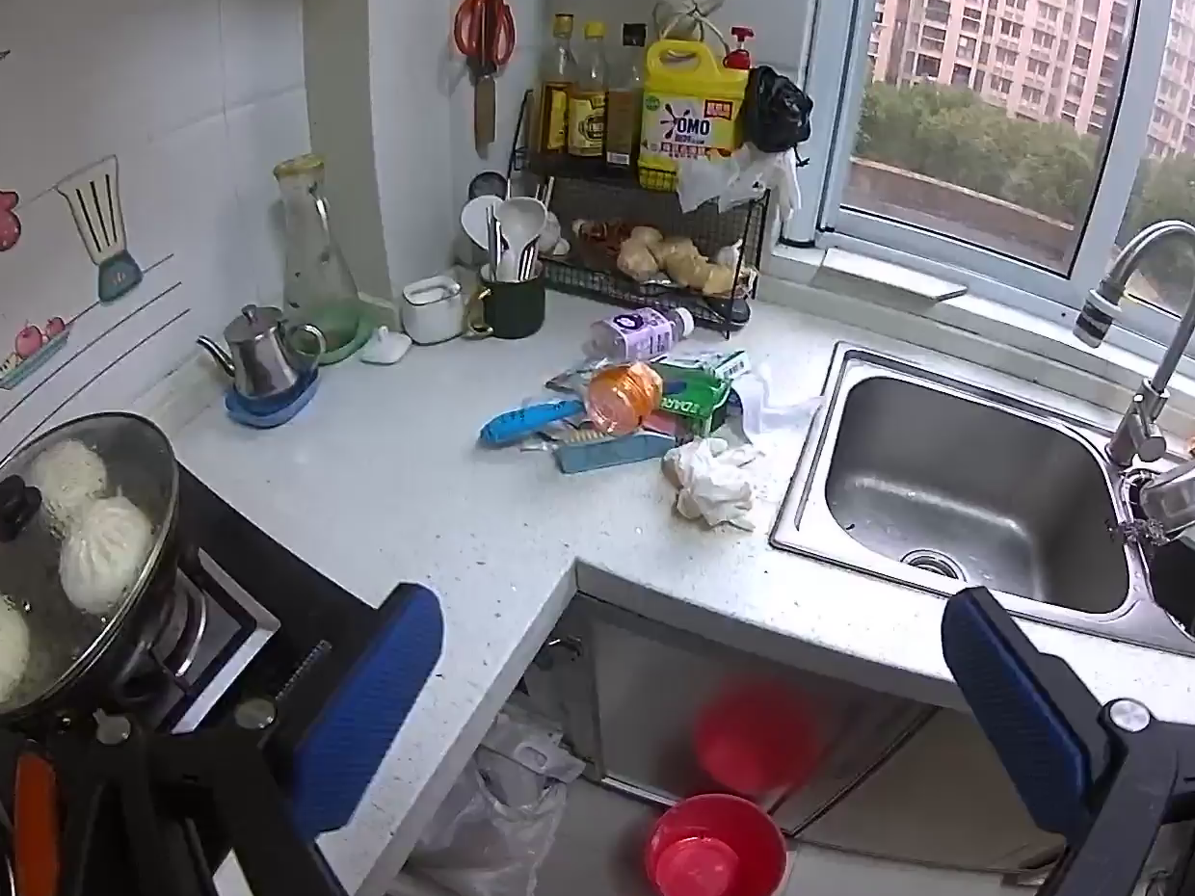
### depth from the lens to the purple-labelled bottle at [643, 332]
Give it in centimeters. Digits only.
68.8

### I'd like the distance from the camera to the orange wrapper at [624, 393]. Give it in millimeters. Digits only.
530

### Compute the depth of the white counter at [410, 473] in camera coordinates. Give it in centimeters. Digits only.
53.2

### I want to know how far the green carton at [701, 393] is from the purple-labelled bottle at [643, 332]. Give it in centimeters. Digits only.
13.6

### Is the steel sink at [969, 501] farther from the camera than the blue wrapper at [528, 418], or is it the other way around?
steel sink

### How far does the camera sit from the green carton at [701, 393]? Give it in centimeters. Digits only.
59.6

